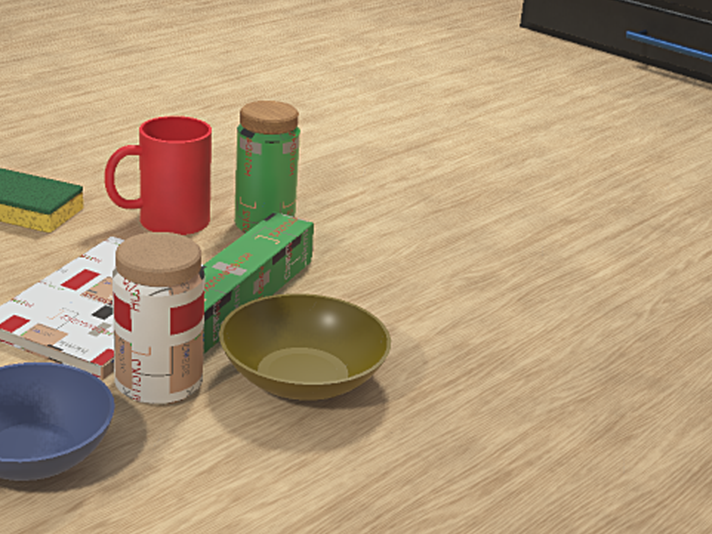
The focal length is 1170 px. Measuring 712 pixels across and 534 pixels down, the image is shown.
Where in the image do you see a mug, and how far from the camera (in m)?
[169, 175], 1.119 m

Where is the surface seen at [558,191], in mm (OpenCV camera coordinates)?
(224, -84, 1313)

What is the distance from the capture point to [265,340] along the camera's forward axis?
3.184ft

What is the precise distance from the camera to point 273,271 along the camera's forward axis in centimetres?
104.6

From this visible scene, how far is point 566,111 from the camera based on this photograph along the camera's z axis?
154.4 centimetres

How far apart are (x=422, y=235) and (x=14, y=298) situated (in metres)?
0.414

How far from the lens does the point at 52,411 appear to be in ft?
2.829

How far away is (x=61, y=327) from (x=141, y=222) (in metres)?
0.228

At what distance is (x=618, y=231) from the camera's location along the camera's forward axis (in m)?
1.233

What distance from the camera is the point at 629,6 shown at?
1.724m

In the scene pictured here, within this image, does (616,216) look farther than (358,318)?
Yes

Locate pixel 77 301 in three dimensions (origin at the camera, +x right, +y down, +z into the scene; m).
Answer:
(-0.239, 0.029, 0.999)

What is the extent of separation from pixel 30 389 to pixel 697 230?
0.725 metres

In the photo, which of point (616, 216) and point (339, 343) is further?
point (616, 216)

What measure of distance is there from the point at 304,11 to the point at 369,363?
41.88 inches

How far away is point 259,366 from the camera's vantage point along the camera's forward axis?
0.949m

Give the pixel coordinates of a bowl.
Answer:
[304,345]

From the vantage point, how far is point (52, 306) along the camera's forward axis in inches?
38.87
